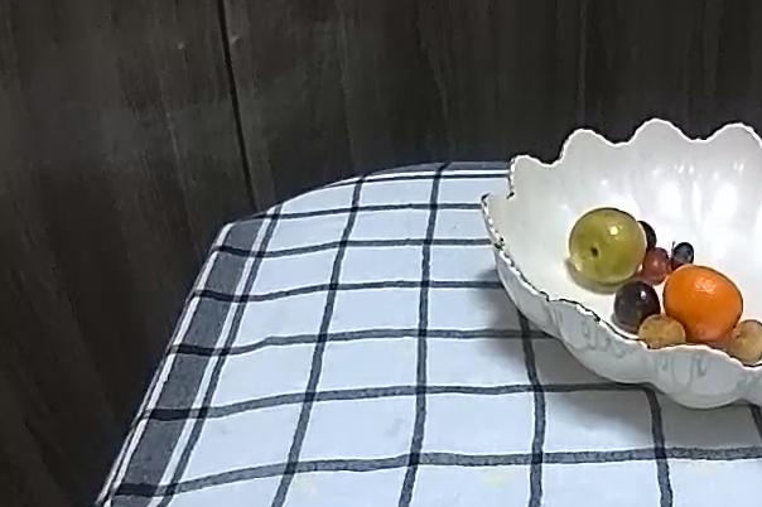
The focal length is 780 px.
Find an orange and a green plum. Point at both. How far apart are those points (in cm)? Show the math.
Orange: at (700, 300), depth ≈ 42.1 cm
Green plum: at (603, 244), depth ≈ 46.6 cm
Difference in the image plane ≈ 6.0 cm
Depth difference = 46.6 - 42.1 = 4.5 cm
Total distance = √(difference in the image plane² + depth difference²) = √(6.0² + 4.5²) = 7.5 cm
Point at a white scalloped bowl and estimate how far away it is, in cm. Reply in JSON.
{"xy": [750, 204], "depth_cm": 53.5}
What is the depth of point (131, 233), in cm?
58.3
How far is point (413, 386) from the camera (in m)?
0.426
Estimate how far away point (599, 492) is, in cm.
36.2
